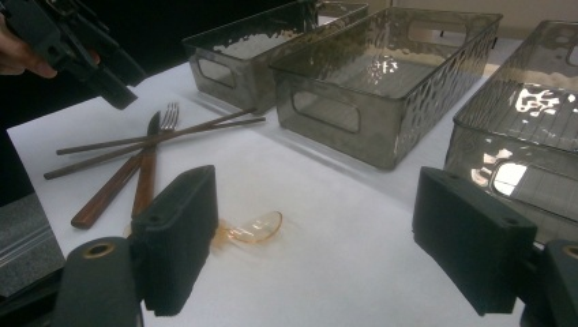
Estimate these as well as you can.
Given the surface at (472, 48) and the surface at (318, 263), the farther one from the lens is the surface at (472, 48).
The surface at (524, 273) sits 6.4 centimetres from the camera.
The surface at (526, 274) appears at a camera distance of 6.3 centimetres.
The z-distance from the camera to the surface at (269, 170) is 30.1 centimetres.
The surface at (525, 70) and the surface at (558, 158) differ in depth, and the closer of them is the surface at (558, 158).
